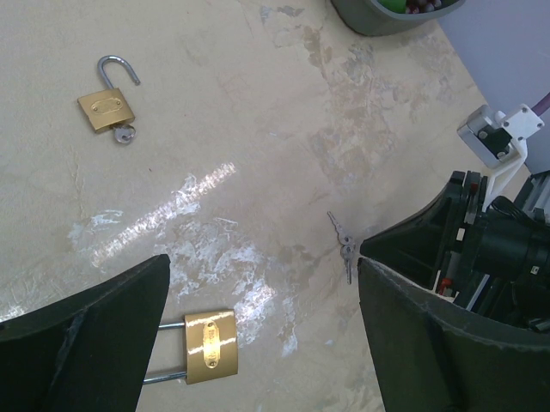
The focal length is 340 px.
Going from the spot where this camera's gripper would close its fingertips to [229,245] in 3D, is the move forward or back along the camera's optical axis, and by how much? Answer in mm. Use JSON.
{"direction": "forward", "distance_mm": 183}

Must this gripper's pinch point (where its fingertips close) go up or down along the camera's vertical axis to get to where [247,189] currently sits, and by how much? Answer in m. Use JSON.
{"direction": "up", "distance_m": 0.045}

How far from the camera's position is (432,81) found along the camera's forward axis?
538 mm

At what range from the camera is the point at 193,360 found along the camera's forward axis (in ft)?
0.913

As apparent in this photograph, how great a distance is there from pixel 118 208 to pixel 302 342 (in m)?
0.222

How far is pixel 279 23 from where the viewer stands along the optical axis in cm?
41.8

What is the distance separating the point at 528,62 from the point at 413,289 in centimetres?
66.3

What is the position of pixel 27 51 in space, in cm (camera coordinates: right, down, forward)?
(-21.8, -13.6, 28.5)

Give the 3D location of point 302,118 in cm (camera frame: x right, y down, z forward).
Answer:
(2.7, -10.9, 40.4)

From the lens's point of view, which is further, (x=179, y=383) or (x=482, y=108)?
(x=179, y=383)

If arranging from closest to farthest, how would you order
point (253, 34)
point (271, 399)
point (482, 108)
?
point (482, 108) < point (271, 399) < point (253, 34)

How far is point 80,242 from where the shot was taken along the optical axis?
0.898ft

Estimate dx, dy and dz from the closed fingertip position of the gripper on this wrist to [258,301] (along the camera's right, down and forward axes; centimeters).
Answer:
(-1.4, 6.8, 18.4)

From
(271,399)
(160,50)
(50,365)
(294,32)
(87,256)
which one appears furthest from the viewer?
(294,32)

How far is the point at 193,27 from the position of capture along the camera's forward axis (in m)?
0.362

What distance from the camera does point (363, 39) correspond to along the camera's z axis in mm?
482

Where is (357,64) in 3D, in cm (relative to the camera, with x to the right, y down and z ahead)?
(10.7, -20.1, 46.5)

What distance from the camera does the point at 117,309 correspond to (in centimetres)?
9.9

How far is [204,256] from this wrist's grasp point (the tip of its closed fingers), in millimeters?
182

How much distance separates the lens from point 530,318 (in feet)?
1.581

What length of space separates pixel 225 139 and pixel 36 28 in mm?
189

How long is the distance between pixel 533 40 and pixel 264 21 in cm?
46.4

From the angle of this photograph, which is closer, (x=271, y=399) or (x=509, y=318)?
(x=271, y=399)

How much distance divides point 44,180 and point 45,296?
93 millimetres

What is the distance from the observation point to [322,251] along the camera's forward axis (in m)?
0.378

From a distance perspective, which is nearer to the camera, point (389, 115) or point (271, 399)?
point (271, 399)

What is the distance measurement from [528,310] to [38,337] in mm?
592
